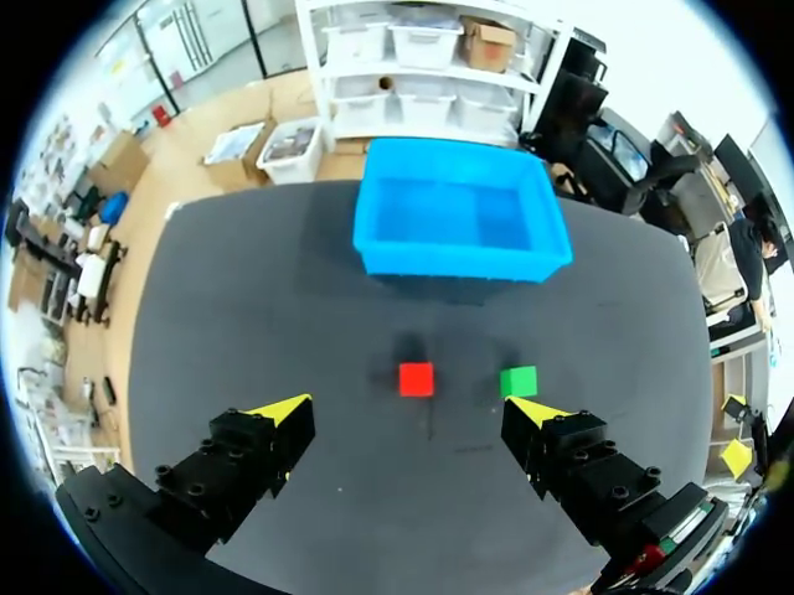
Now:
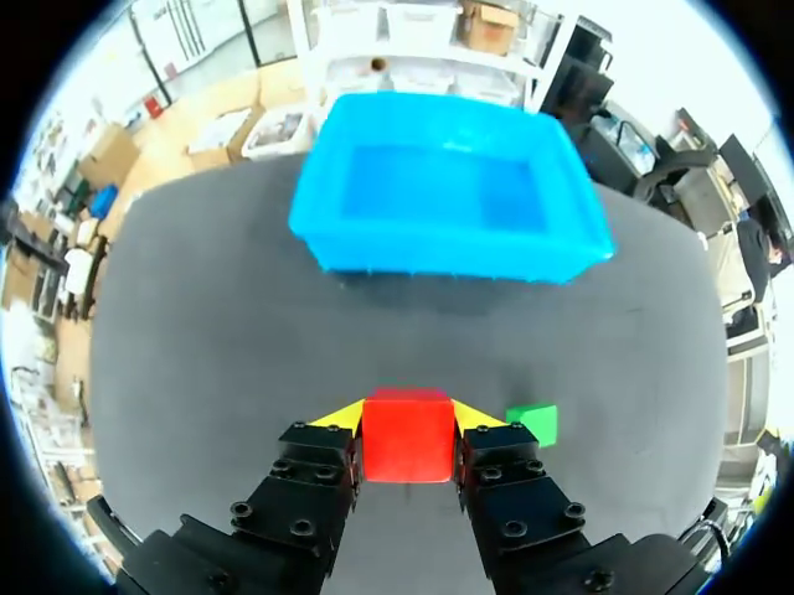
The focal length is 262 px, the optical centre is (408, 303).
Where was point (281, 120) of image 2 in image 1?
[292, 134]
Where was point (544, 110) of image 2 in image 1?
[541, 123]
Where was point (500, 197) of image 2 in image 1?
[494, 219]
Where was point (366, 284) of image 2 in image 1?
[397, 284]
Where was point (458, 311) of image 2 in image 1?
[463, 303]
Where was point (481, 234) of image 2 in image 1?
[477, 251]
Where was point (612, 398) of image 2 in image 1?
[585, 371]
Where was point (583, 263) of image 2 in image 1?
[551, 267]
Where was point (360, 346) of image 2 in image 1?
[395, 327]
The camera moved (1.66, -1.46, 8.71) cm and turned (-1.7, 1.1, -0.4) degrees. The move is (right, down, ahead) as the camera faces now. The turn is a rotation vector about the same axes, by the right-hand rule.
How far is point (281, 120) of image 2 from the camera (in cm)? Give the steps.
In image 1: (292, 134)
Lens distortion: too large to triangulate
Estimated depth ≈ 107.7 cm
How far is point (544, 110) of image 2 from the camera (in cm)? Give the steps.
In image 1: (541, 123)
Lens distortion: too large to triangulate
Estimated depth ≈ 96.8 cm
